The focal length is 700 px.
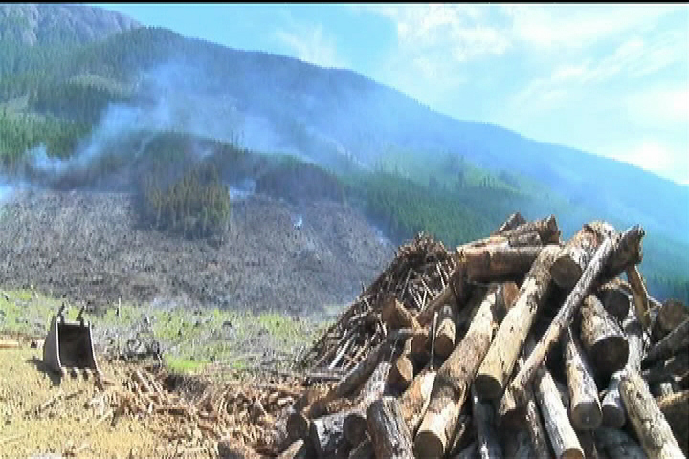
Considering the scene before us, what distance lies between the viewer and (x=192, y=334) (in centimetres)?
2889

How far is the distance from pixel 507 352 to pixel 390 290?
31.3 ft

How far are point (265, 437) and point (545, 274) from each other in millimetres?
4559

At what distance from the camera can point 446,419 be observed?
18.8ft

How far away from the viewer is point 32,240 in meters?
48.0

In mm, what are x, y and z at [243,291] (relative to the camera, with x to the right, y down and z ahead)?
(-6976, 4265, 48219)

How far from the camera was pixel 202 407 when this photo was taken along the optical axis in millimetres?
12711

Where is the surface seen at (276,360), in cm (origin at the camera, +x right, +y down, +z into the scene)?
(-197, 376, 2009)

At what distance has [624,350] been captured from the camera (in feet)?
20.4

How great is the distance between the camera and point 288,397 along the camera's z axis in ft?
40.9

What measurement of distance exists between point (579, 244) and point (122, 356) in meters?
14.3

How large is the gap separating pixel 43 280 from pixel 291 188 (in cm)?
3680

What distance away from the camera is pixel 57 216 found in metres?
53.9

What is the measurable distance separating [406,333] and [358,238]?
56989mm

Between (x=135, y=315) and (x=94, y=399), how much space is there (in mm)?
23562

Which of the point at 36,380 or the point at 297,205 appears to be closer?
the point at 36,380

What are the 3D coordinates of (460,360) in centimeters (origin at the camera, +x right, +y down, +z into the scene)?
(103, 116, 621)

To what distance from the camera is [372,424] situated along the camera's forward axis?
227 inches

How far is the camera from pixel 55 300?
1449 inches

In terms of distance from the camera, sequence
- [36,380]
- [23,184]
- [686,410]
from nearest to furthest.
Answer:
[686,410]
[36,380]
[23,184]

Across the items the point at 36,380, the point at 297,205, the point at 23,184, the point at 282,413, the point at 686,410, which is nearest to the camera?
the point at 686,410

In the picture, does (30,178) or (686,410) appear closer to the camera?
(686,410)

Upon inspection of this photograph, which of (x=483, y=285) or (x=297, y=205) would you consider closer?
(x=483, y=285)
